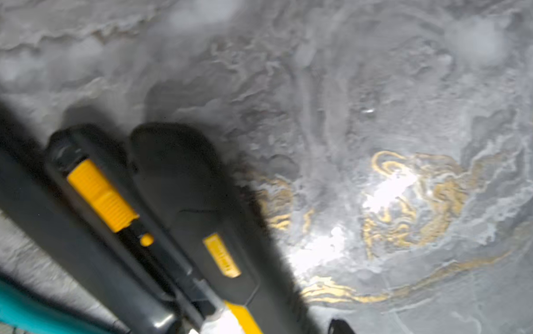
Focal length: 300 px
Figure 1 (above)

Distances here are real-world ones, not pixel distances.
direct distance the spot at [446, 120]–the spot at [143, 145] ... 0.13 m.
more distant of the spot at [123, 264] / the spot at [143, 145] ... The spot at [123, 264].
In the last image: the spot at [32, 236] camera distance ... 0.14 m.
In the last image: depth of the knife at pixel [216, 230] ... 0.12 m.
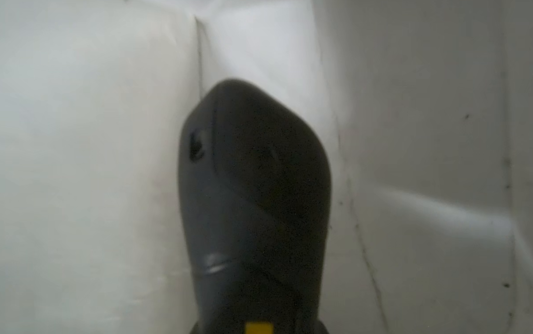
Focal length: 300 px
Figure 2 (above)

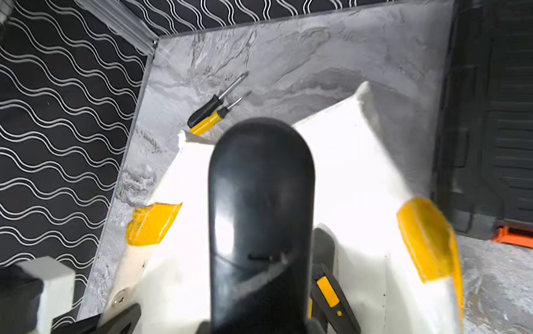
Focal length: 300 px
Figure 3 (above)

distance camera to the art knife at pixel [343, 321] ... 0.35 m.
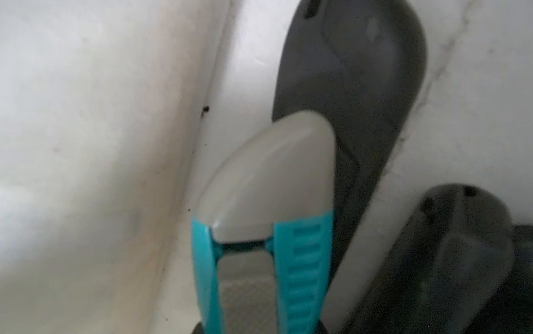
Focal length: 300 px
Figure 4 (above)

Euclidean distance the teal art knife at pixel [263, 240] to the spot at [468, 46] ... 0.06 m.
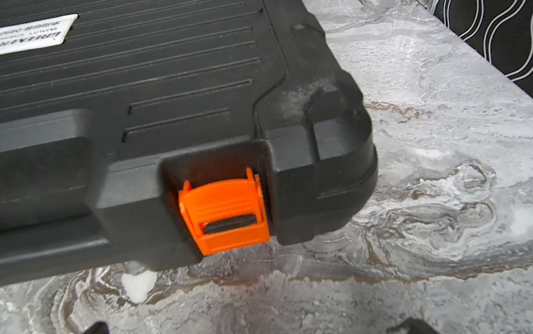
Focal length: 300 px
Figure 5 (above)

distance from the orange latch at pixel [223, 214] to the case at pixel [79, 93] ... 0.10 m.
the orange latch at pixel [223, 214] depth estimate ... 0.14 m.
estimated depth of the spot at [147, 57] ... 0.17 m.
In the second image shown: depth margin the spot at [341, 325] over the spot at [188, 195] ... 0.11 m.
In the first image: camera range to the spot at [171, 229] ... 0.13 m.
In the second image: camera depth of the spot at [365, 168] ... 0.16 m.
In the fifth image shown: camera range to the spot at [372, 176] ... 0.14 m.
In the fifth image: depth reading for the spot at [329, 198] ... 0.14 m.
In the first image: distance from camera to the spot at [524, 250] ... 0.14 m.
